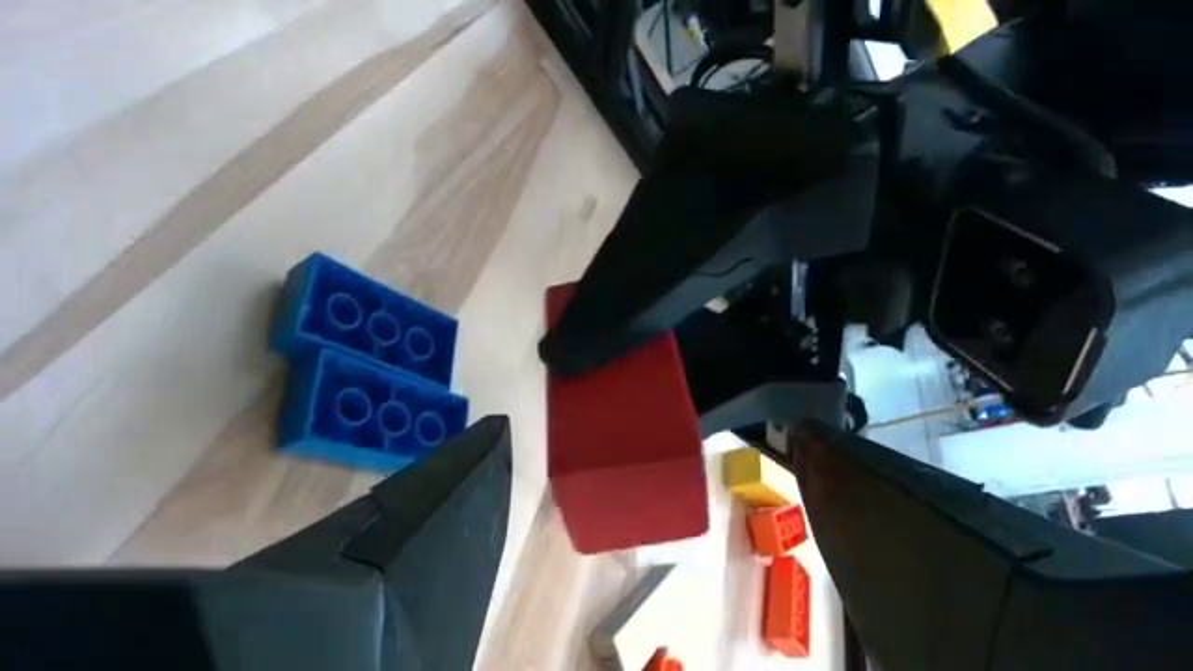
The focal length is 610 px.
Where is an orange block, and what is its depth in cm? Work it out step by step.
Location: (776, 522)
Opposite edges: (775, 509), (780, 554)
Span in pixels = sqrt((780 - 775)^2 + (554 - 509)^2) = 45 px
True span: about 3.3 cm
Distance from the camera = focal length * true span / span in pixels = 610 * 3.3 / 45 = 44.7 cm
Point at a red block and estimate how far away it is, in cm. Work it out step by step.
Location: (623, 427)
Opposite edges: (606, 365), (642, 544)
Span in pixels = sqrt((642 - 606)^2 + (544 - 365)^2) = 183 px
True span: about 4.0 cm
Distance from the camera = focal length * true span / span in pixels = 610 * 4.0 / 183 = 13.3 cm
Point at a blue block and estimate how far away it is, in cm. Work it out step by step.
Location: (342, 314)
Opposite edges: (281, 301), (455, 334)
Span in pixels = sqrt((455 - 281)^2 + (334 - 301)^2) = 177 px
True span: about 6.5 cm
Distance from the camera = focal length * true span / span in pixels = 610 * 6.5 / 177 = 22.4 cm
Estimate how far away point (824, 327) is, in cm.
18.2
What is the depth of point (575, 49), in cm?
44.3
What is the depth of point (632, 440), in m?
0.120
